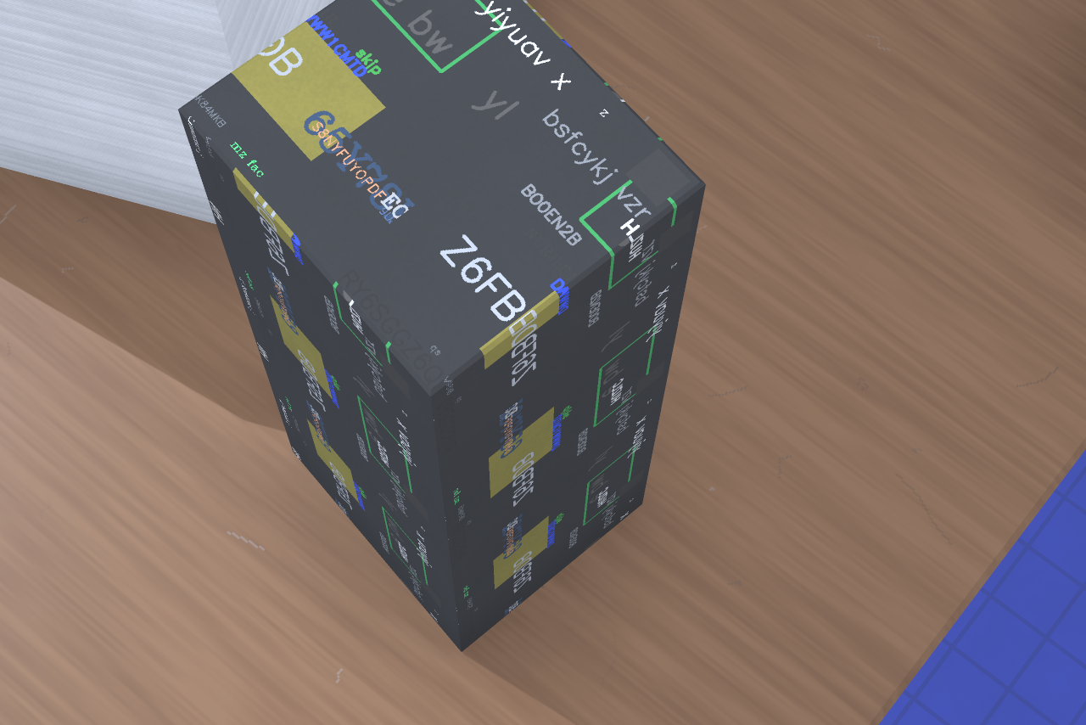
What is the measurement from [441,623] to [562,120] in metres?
0.196

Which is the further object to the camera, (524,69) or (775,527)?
(775,527)

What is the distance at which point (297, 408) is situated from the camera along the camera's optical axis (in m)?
0.472

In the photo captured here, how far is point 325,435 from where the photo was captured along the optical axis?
46.3 cm

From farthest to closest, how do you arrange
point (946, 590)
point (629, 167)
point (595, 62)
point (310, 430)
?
point (595, 62) → point (946, 590) → point (310, 430) → point (629, 167)

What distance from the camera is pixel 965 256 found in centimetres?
55.8

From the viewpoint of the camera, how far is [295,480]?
53.0cm

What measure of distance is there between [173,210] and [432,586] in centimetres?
15.4

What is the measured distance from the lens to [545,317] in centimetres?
34.3

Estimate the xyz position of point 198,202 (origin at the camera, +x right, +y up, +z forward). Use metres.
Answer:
(-0.100, 0.046, 0.548)

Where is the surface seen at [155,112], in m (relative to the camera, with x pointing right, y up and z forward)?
(-0.103, 0.066, 0.501)

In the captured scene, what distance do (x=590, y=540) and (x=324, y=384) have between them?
0.411 ft

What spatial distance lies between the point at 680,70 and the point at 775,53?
0.098 ft

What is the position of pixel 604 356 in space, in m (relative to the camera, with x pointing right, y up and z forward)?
(0.013, 0.001, 0.388)

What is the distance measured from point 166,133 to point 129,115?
0.011 meters

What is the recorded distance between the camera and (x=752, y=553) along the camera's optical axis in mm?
523

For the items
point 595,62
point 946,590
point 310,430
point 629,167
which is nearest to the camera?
point 629,167

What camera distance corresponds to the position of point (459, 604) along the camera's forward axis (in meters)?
0.467

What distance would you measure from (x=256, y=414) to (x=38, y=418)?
62 millimetres

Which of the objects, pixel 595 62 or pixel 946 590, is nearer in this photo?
pixel 946 590

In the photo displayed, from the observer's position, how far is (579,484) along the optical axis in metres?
0.458

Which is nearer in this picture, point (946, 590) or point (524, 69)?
point (524, 69)

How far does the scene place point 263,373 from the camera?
0.542 meters
